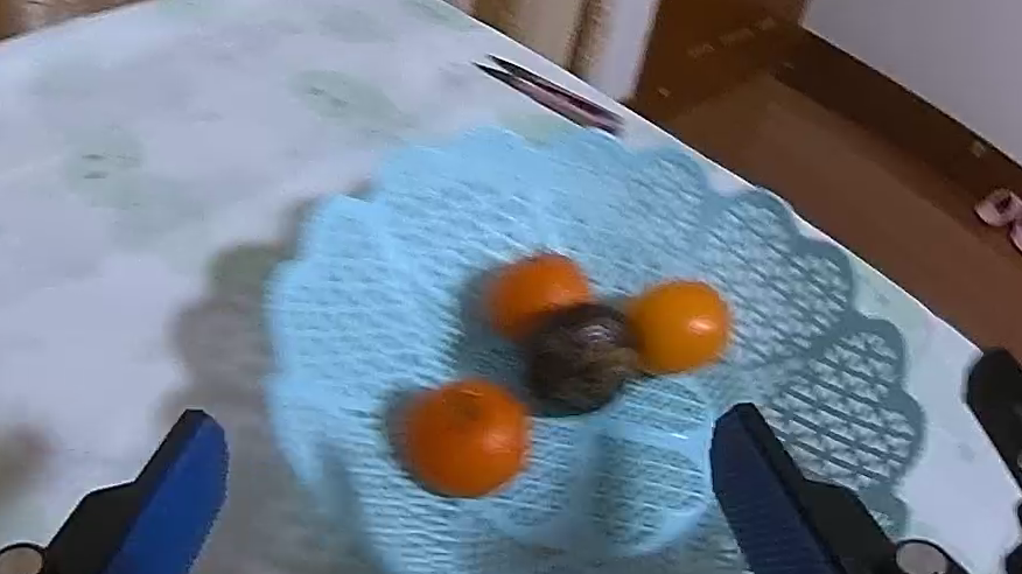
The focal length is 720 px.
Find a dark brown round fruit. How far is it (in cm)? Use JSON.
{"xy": [582, 355], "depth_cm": 22.6}
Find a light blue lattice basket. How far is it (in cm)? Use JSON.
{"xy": [602, 560], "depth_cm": 20.5}
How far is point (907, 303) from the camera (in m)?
0.319
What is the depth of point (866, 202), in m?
1.814
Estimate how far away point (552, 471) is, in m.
0.227
